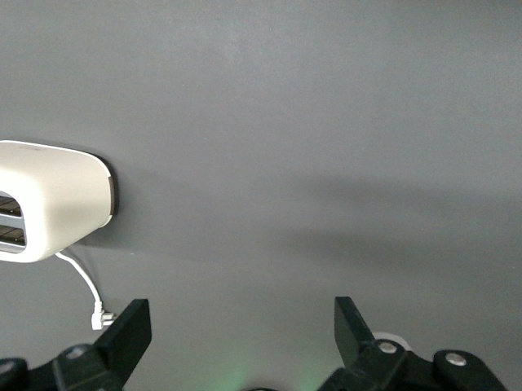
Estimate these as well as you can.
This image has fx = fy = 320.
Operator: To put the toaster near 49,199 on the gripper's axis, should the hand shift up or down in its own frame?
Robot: up
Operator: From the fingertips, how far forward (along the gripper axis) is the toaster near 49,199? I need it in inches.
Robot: 9.8
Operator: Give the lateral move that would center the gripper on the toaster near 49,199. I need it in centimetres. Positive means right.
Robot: -27.0
